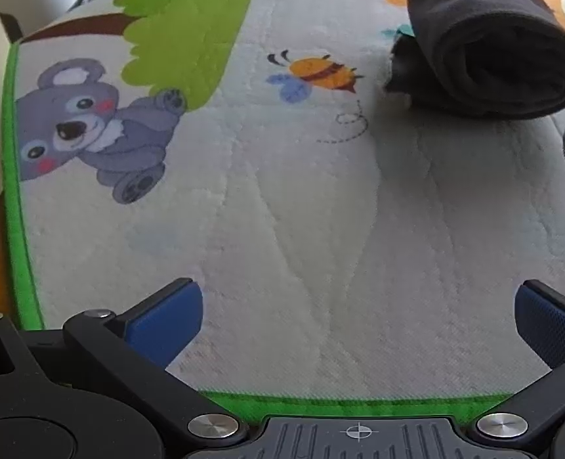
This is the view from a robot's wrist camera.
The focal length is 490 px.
[request] Does the dark grey garment @ (x=493, y=46) appear closer to the camera than the surface at (x=238, y=436) in this picture?
[reply] No.
[request] Which sits in front relative to the camera, the surface at (x=249, y=299) or the cartoon-printed mat @ (x=290, y=178)? Tell me briefly.
[reply] the surface at (x=249, y=299)
[request] i need the depth for the surface at (x=433, y=154)
A rough figure will do. Tell me briefly.
[reply] Its depth is about 28 cm.
[request] Which is further into the scene, the surface at (x=405, y=220) or the surface at (x=212, y=76)? Tell me briefly.
[reply] The surface at (x=212, y=76) is the farther one.
[request] Give the depth of the surface at (x=384, y=127) relative to the camera. A rough figure will do. Tell me briefly.
[reply] Roughly 30 cm from the viewpoint.
